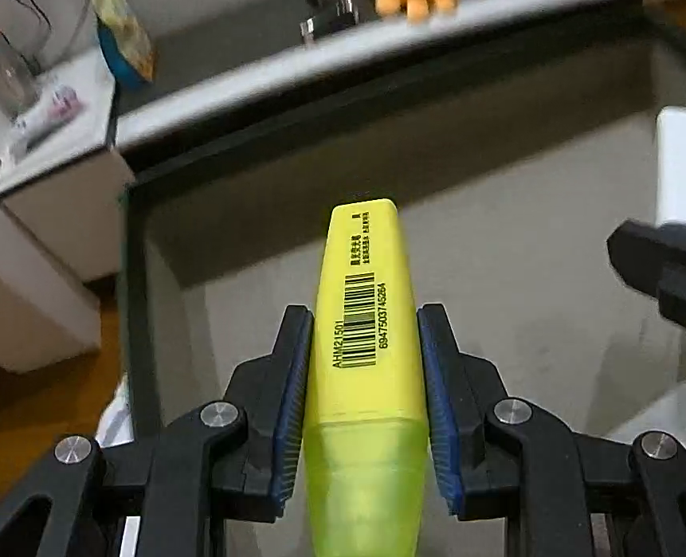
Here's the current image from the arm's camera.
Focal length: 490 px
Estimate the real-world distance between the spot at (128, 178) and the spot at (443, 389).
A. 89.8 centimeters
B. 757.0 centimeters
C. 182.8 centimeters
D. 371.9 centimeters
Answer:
A. 89.8 centimeters
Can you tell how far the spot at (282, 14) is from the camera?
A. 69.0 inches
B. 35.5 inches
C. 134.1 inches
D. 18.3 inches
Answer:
B. 35.5 inches
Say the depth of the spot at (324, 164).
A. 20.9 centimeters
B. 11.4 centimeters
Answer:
A. 20.9 centimeters
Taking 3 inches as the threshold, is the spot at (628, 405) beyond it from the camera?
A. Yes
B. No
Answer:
A. Yes
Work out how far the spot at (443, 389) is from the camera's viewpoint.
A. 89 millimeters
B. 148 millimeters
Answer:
A. 89 millimeters
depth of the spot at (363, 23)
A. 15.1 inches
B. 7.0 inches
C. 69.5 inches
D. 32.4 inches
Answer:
D. 32.4 inches
